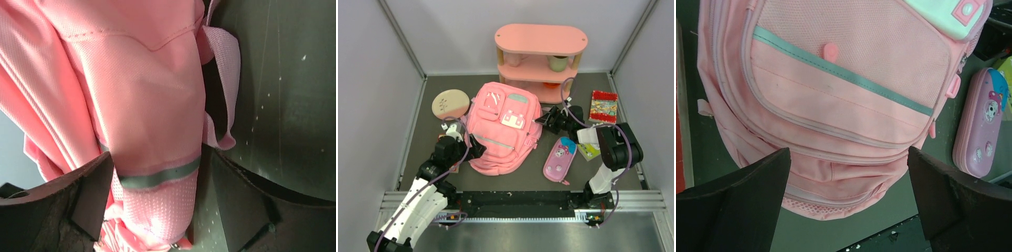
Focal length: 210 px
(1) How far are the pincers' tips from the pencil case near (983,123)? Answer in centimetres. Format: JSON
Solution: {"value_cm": 35.0}
